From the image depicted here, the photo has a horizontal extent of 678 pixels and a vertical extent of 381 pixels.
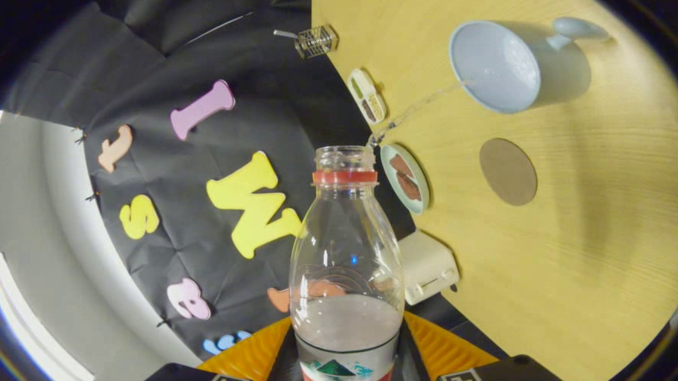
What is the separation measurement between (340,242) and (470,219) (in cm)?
39.8

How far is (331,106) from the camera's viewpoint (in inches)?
32.30

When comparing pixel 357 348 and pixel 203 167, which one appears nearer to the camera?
pixel 357 348

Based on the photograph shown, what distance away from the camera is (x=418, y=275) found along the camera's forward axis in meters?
0.537

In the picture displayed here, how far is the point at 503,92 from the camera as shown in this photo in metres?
0.120

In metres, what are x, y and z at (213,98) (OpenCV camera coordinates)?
(-0.485, -0.426, 0.830)

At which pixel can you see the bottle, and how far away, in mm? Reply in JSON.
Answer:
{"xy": [347, 285], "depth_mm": 96}

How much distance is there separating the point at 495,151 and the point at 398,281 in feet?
0.872

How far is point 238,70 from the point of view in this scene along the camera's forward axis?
82.4 centimetres

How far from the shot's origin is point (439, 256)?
538mm

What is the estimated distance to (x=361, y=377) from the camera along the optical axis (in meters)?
0.087

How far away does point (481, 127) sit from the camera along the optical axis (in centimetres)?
28.2

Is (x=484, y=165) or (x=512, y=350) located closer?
(x=484, y=165)

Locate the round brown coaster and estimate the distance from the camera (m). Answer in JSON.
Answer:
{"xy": [508, 171], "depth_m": 0.266}

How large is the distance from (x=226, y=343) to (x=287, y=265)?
657 mm

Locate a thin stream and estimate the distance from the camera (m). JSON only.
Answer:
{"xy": [417, 108], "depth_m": 0.422}

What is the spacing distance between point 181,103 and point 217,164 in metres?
0.379

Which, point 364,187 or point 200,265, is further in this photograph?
point 200,265

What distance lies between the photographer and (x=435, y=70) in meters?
0.313

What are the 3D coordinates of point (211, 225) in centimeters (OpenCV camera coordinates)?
(-49.9, 14.3, 88.4)

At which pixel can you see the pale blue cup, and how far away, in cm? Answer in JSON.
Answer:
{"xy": [505, 67], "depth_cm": 10.6}
